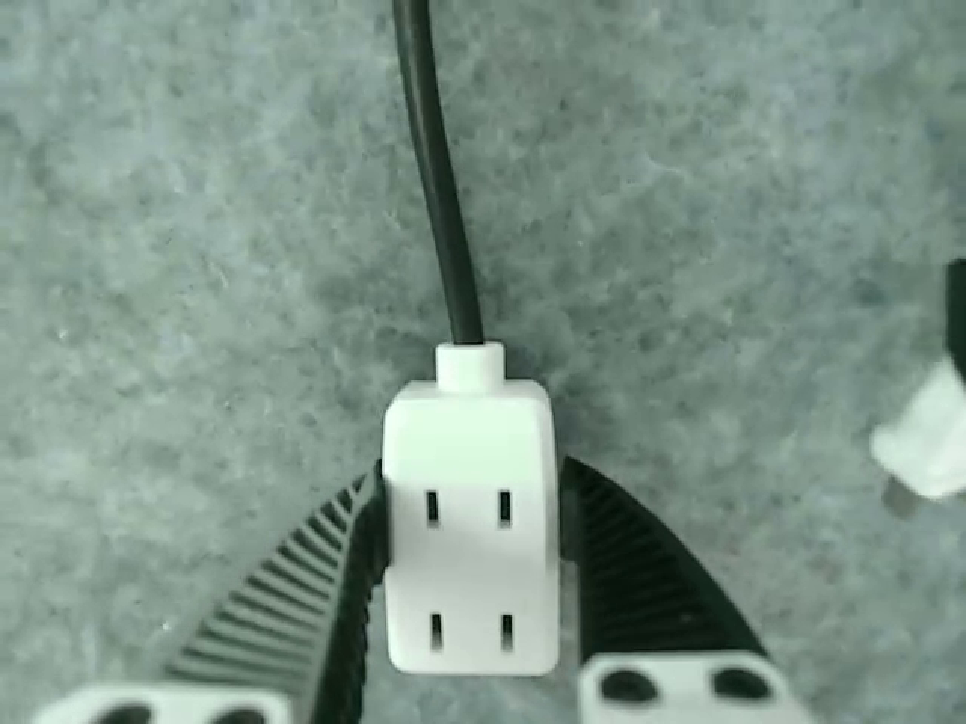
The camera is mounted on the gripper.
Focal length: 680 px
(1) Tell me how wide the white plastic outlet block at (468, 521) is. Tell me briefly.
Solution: About 2.7 centimetres.
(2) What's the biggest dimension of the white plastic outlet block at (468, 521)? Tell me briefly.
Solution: 5.9 centimetres.
